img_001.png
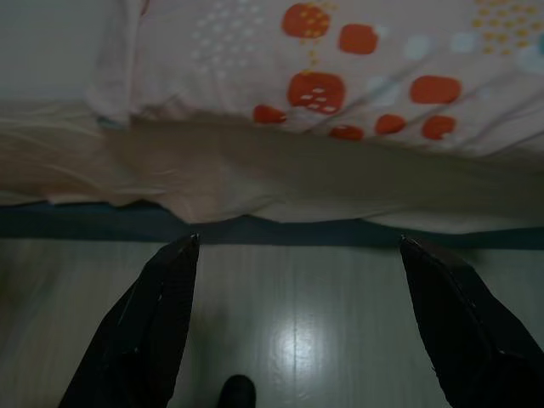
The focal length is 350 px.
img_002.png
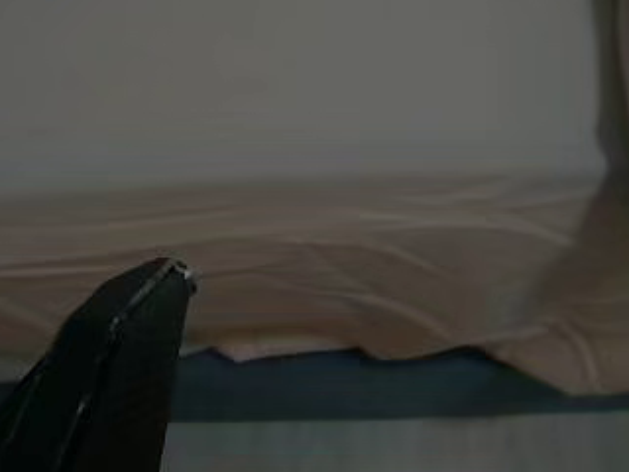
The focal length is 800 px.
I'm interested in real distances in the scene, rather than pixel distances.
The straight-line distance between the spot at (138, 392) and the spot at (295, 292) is 360 mm.
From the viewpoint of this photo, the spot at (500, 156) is 372 mm away.
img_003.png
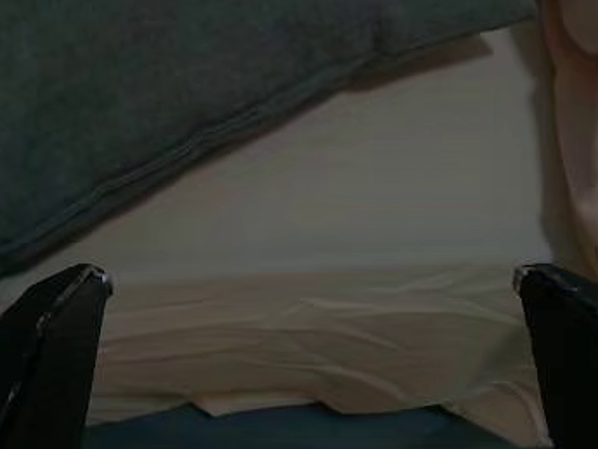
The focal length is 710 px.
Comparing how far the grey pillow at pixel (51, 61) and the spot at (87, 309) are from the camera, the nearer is the spot at (87, 309).
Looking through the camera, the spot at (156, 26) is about 315 mm away.
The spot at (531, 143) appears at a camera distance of 392 mm.
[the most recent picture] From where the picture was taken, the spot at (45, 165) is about 309 mm away.
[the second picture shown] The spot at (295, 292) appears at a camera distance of 450 mm.
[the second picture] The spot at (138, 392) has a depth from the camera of 90 mm.
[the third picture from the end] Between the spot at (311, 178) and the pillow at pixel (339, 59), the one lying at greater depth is the spot at (311, 178).
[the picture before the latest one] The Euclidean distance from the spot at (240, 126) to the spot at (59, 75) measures 94 mm.
